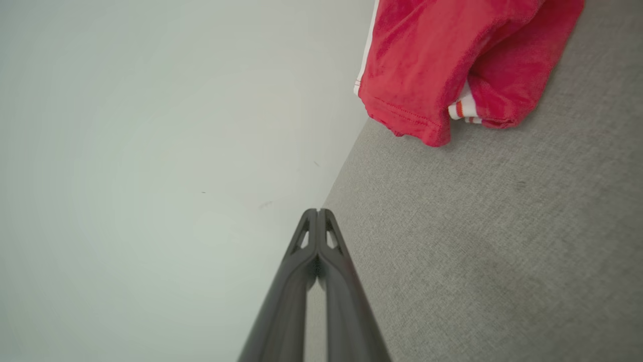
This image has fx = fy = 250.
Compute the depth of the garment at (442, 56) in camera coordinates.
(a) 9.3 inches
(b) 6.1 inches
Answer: (b) 6.1 inches
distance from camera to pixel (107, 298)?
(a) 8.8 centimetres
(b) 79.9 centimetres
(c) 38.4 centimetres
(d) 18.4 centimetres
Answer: (b) 79.9 centimetres
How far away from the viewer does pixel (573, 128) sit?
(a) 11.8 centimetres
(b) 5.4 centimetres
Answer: (a) 11.8 centimetres
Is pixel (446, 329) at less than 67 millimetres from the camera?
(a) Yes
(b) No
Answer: (b) No
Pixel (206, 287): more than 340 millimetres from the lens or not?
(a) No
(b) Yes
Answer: (b) Yes
